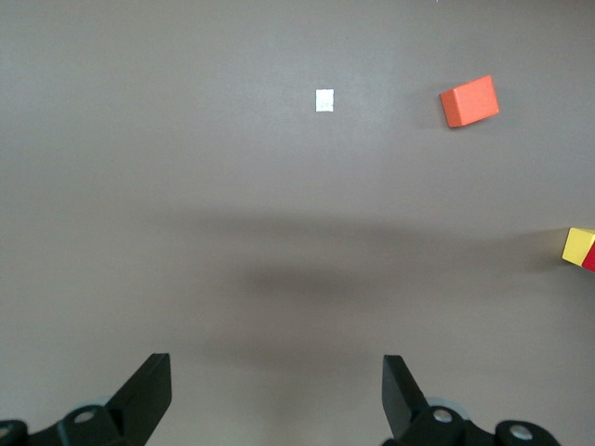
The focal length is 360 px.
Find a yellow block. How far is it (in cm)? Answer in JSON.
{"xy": [581, 239], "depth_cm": 51.4}
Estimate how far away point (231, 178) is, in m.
0.536
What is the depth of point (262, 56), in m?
0.497
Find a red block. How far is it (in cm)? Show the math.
Position in the image: (469, 102)
Opposite edges: (463, 84), (476, 121)
Apparent span = √((476 - 463)² + (121 - 84)²) = 39 px
Actual span ≈ 5.0 cm
Distance = focal length · actual span / apparent span = 360 · 5.0 / 39 = 46.2 cm
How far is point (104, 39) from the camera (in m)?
0.498
